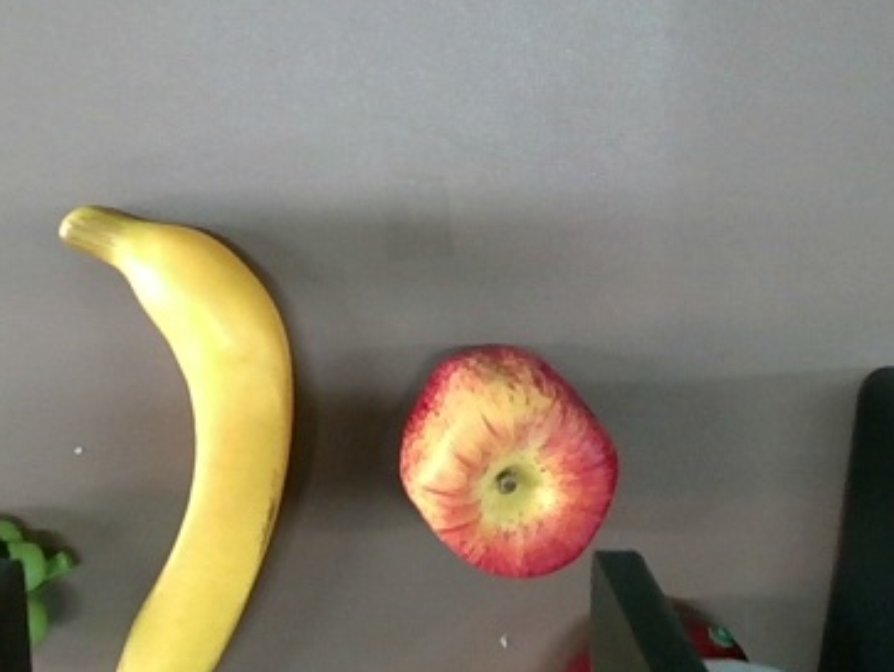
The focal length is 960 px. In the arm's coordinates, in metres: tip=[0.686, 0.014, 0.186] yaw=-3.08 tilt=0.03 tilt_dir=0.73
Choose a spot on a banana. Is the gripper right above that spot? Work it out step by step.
Banana: at (223, 327)
Where the gripper would land: (360, 327)
Error right in the picture ~ -0.046 m
Error up in the picture ~ 0.008 m
Picture right, in the arm's axes = (cos(yaw), sin(yaw)) = (cos(-3.08), sin(-3.08)) = (-0.998, -0.062)
Picture up, in the arm's axes = (-sin(yaw), cos(yaw)) = (0.062, -0.998)
Move = error right * picture right + error up * picture up = -0.046 * (-0.998, -0.062) + 0.008 * (0.062, -0.998) = (0.046, -0.005) m
Target = tip + move = (0.686, 0.014) + (0.046, -0.005) = (0.732, 0.009) m
Distance to move = sqrt(0.046**2 + (-0.005)**2) = 0.046 m
Lined up (within 0.02 m)? 0.046 >= 0.02, so no
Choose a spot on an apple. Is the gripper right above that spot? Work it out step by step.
Apple: at (507, 458)
Where the gripper would land: (360, 327)
Error right in the picture ~ 0.047 m
Error up in the picture ~ -0.029 m
Picture right, in the arm's axes = (cos(yaw), sin(yaw)) = (cos(-3.08), sin(-3.08)) = (-0.998, -0.062)
Picture up, in the arm's axes = (-sin(yaw), cos(yaw)) = (0.062, -0.998)
Move = error right * picture right + error up * picture up = 0.047 * (-0.998, -0.062) + (-0.029) * (0.062, -0.998) = (-0.049, 0.026) m
Target = tip + move = (0.686, 0.014) + (-0.049, 0.026) = (0.637, 0.040) m
Distance to move = sqrt((-0.049)**2 + 0.026**2) = 0.055 m
Lined up (within 0.02 m)? 0.055 >= 0.02, so no
